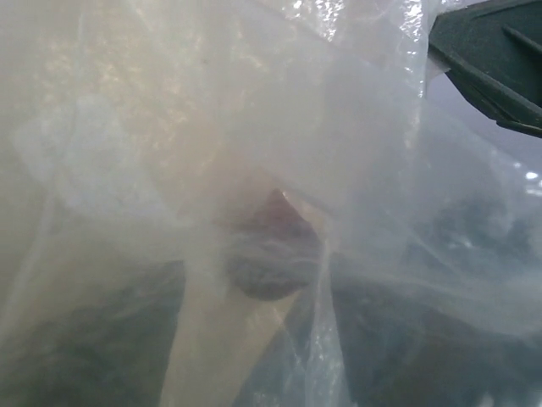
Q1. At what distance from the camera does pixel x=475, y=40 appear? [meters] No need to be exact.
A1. Looks like 0.14 meters.

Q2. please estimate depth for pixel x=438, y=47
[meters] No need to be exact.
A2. 0.14 meters.

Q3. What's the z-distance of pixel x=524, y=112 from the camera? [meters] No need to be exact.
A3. Pixel x=524, y=112 sits about 0.16 meters away.

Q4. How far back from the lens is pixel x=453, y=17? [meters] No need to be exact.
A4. That's 0.14 meters.

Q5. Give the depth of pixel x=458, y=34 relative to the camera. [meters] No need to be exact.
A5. I'd estimate 0.14 meters.

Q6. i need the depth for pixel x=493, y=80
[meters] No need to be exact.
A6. Around 0.15 meters.

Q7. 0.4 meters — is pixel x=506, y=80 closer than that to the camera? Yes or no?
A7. Yes

